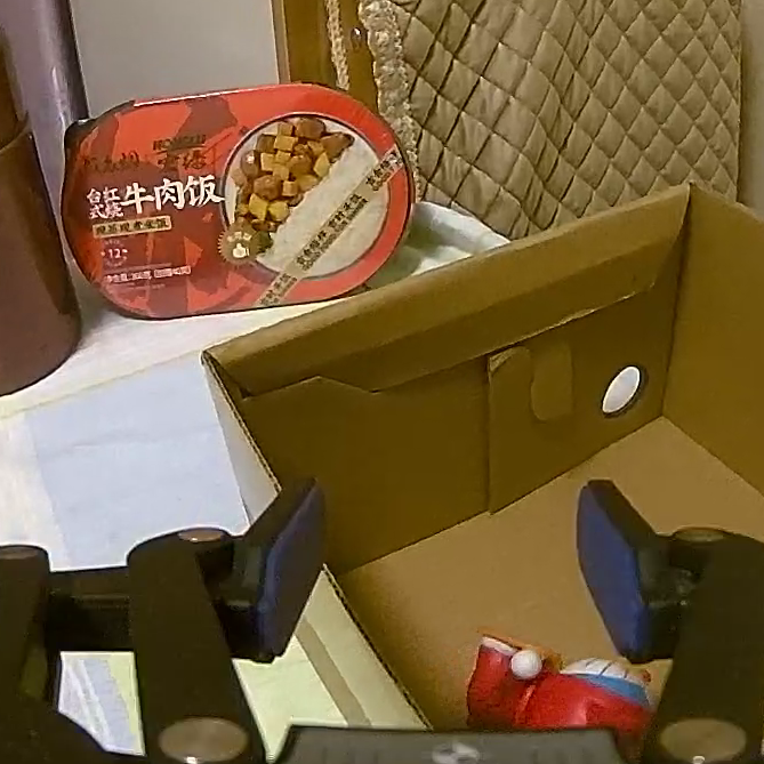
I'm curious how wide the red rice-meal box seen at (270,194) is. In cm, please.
13 cm
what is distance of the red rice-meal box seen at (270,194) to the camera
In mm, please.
486 mm
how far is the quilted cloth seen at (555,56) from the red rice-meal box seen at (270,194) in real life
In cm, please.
28 cm
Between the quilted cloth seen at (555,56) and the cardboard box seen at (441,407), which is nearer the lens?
the cardboard box
